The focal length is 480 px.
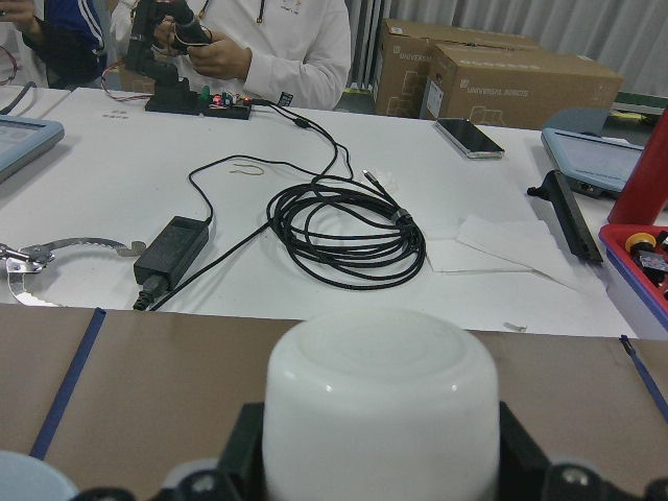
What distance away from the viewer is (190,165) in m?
0.777

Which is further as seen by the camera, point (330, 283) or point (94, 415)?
point (330, 283)

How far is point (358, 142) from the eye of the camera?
0.912 meters

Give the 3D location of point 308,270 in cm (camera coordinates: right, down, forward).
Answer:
(-3.9, 2.9, 59.6)

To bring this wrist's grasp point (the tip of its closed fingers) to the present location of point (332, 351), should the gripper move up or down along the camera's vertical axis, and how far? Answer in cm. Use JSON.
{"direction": "up", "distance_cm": 3.6}

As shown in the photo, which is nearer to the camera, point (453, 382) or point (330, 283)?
point (453, 382)

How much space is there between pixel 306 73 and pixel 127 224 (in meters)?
0.777

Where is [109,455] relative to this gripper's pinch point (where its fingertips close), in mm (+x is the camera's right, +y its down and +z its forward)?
(-164, 79, 160)

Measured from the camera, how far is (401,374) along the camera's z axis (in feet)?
0.341

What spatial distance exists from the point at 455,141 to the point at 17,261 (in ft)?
2.448

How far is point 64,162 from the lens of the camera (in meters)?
0.744

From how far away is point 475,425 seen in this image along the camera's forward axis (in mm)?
104

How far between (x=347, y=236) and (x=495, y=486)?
0.553 metres

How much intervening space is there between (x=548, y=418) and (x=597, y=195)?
1.850 feet

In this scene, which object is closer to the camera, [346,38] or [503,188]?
[503,188]

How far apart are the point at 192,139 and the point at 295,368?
81.1 centimetres

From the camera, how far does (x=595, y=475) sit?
0.108 m

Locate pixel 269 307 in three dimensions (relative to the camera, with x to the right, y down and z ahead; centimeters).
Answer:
(-7.9, 6.8, 54.6)

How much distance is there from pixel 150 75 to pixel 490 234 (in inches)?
26.81

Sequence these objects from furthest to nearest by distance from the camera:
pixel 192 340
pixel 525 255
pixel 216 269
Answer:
1. pixel 525 255
2. pixel 216 269
3. pixel 192 340

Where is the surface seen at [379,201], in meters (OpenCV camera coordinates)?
(0.060, -0.069, 0.726)

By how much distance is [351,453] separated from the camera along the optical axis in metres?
0.099

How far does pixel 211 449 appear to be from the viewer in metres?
0.332

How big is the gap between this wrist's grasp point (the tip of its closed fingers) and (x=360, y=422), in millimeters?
67

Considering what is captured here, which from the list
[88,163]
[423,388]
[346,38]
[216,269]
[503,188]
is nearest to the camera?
[423,388]

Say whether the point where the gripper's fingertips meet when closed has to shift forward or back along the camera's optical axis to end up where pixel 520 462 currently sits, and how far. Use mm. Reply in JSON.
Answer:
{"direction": "back", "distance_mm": 41}

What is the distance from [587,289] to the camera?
0.631 metres
